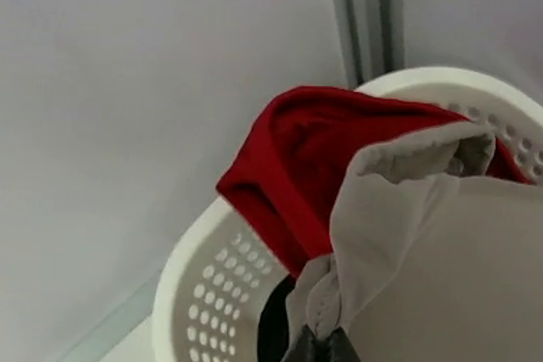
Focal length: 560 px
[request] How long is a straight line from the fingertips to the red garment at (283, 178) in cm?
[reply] Approximately 10.3 centimeters.
